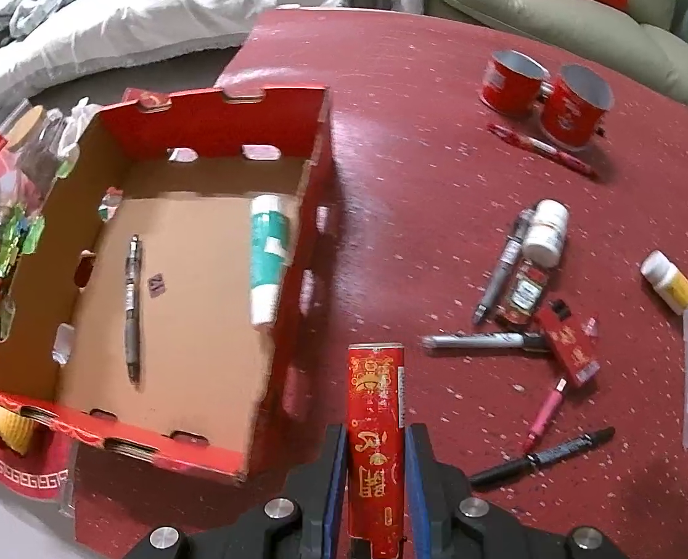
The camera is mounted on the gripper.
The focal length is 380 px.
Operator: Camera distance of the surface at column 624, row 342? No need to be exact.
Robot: 27 centimetres or so.
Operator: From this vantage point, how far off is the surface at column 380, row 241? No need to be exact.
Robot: Approximately 32 centimetres.
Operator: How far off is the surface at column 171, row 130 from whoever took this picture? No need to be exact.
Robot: Depth: 33 centimetres.
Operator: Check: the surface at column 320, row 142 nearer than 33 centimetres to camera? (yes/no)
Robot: Yes
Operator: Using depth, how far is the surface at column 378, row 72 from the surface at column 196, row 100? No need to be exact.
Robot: The distance is about 22 centimetres.
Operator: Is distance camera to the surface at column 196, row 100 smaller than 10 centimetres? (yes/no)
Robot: No
